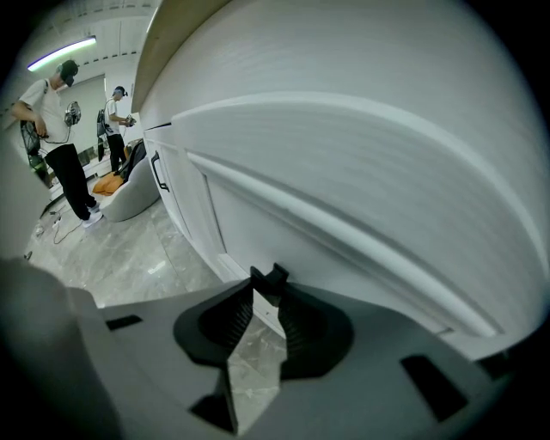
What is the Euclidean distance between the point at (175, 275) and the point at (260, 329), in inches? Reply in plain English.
The estimated distance from the point at (260, 329) to the point at (175, 275) is 20.8 inches.

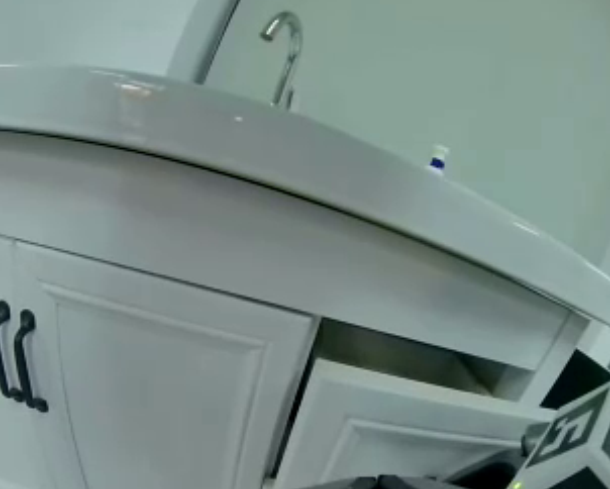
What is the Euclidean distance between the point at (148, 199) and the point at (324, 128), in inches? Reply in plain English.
The estimated distance from the point at (324, 128) to the point at (148, 199) is 5.6 inches.

